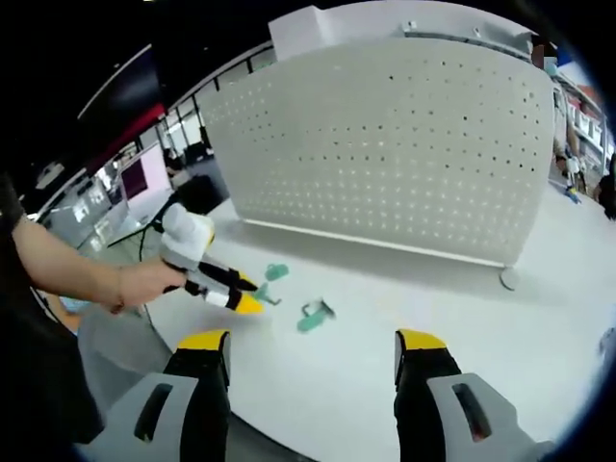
Operator: From where this photo was taken, how far away is the spot at (222, 163) (mm)?
Robot: 477 millimeters
Operator: Please tell me the depth of the spot at (191, 280) as seen from the camera. (Unit: mm)
Robot: 238 millimeters
Operator: Report the point-to-point distance between the spot at (360, 220) and the spot at (303, 252). (Unit: mm)
Robot: 135 millimeters
